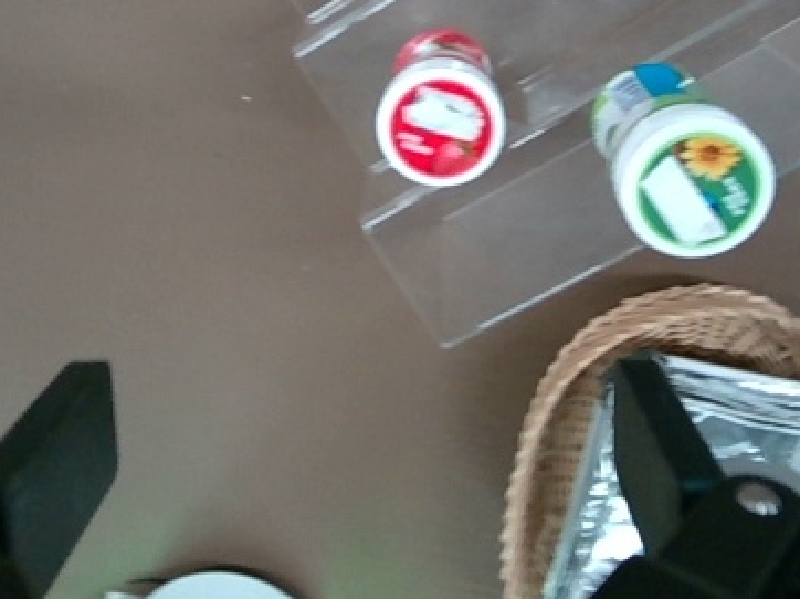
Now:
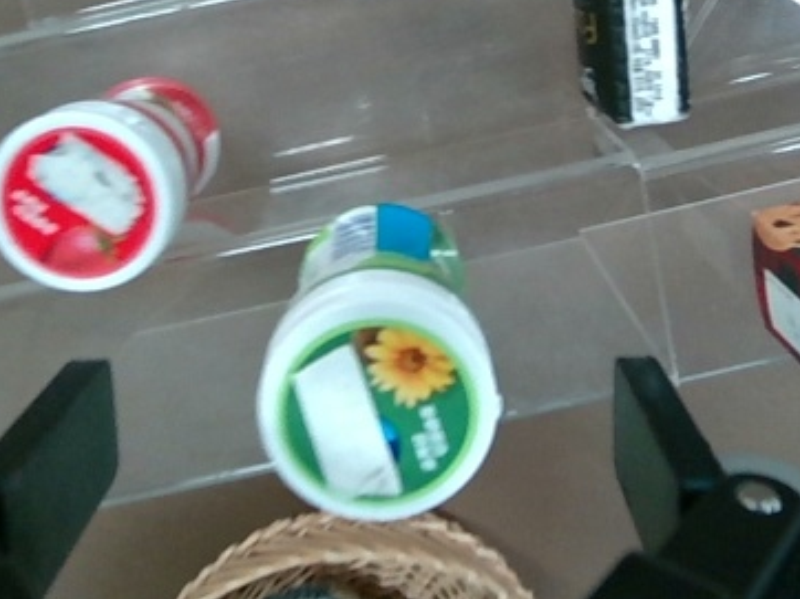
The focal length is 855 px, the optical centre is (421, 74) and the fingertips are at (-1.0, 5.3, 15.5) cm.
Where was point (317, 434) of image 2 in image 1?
[665, 213]
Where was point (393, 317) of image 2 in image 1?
[691, 131]
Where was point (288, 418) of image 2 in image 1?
[645, 211]
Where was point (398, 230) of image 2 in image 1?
[657, 80]
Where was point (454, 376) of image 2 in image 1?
[739, 155]
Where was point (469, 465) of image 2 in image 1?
[763, 204]
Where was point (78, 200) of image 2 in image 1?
[441, 126]
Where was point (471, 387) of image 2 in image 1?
[752, 159]
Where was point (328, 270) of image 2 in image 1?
[629, 119]
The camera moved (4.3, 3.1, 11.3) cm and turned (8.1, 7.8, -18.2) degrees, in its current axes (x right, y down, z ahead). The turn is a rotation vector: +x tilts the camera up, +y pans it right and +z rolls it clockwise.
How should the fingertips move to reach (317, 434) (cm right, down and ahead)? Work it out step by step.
Same point in image 1: (665, 213)
Lens distortion: small
With the camera's turn undone = (665, 213) rotated by (-8.1, -7.8, 18.2) degrees = (477, 387)
Parallax in x = 477 - 317 = 160 px
Pixels from centre = 477 - 421 = 56 px
Depth = (focal length · move right - pixels from centre · move ahead) / parallax = (855 · 4.3 - 56 · 11.3) / 160 = (3676.5 - 632.8) / 160 = 3043.7 / 160 = 19.0 cm
Right of the camera = (x - centre x) · depth / focal length = (317 - 421) · 19.0 / 855 = -2.3 cm
Down from the camera = (y - centre y) · depth / focal length = (434 - 74) · 19.0 / 855 = 8.0 cm
Offset = (right, down, depth) - fingertips = (-2.3, 8.0, 19.0) - (-1.0, 5.3, 15.5) = (-1.3, 2.7, 3.5) cm
Between the fingers? no
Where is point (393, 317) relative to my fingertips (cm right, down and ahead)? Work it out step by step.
Same point in image 1: (691, 131)
Lens distortion: small
With the camera's turn undone = (691, 131) rotated by (-8.1, -7.8, 18.2) degrees = (525, 312)
Parallax in x = 525 - 393 = 132 px
Pixels from centre = 525 - 421 = 104 px
Depth = (focal length · move right - pixels from centre · move ahead) / parallax = (855 · 4.3 - 104 · 11.3) / 132 = (3676.5 - 1175.2) / 132 = 2501.3 / 132 = 18.9 cm
Right of the camera = (x - centre x) · depth / focal length = (393 - 421) · 18.9 / 855 = -0.6 cm
Down from the camera = (y - centre y) · depth / focal length = (317 - 74) · 18.9 / 855 = 5.4 cm
Offset = (right, down, depth) - fingertips = (-0.6, 5.4, 18.9) - (-1.0, 5.3, 15.5) = (0.4, 0.1, 3.4) cm
Between the fingers? no
